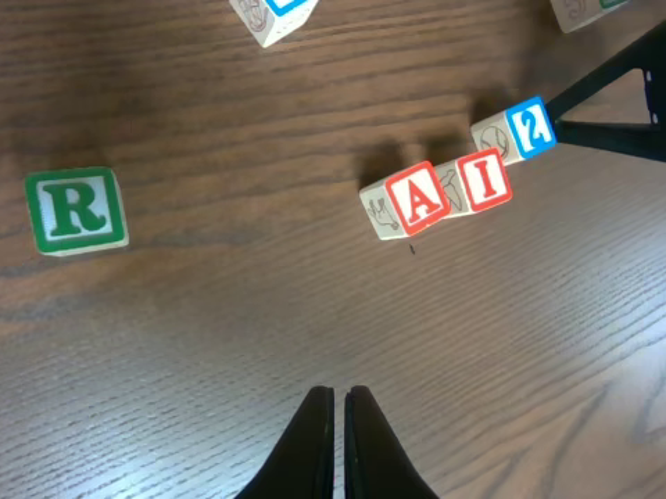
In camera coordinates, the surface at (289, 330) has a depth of 0.227m.
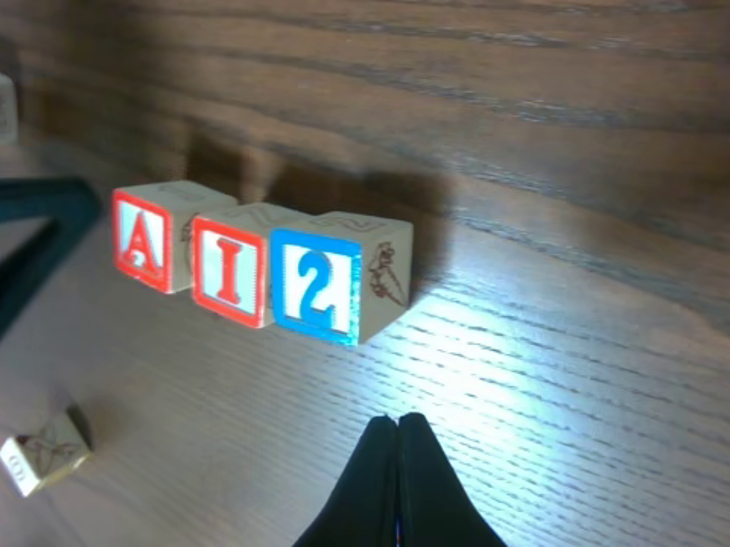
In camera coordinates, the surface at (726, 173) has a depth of 0.104m.
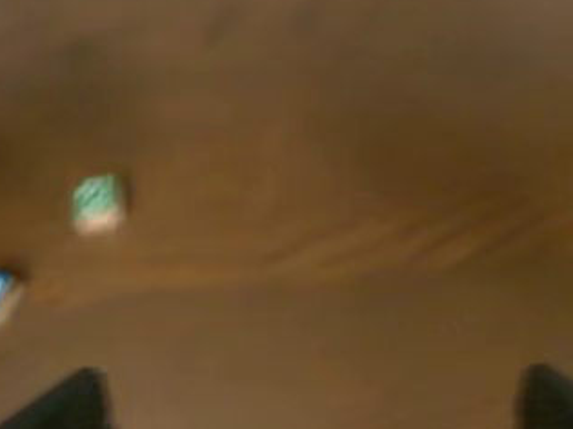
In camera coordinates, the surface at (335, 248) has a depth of 0.491m.
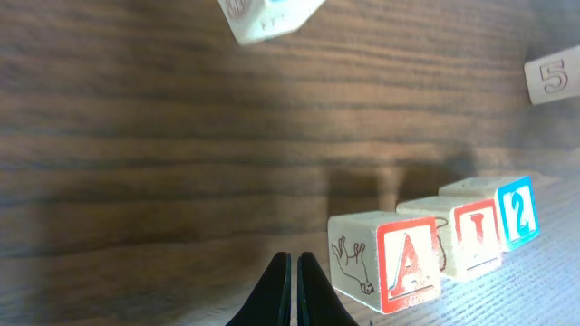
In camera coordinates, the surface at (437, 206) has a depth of 0.123m.
